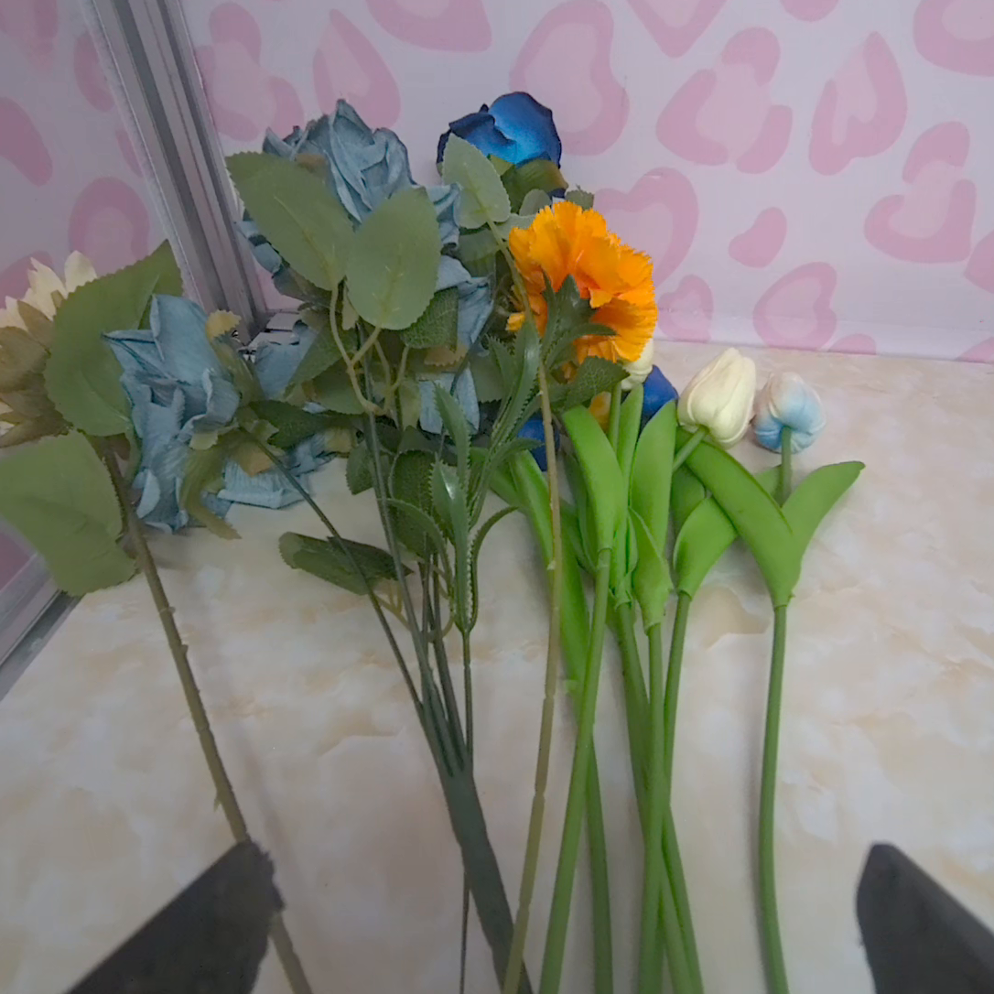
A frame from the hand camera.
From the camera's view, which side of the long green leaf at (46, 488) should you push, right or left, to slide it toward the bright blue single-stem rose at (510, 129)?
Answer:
Left.
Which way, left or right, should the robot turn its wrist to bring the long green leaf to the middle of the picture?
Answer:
Left.
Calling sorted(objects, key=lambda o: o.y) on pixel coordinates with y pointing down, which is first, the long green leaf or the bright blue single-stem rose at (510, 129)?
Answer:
The bright blue single-stem rose.
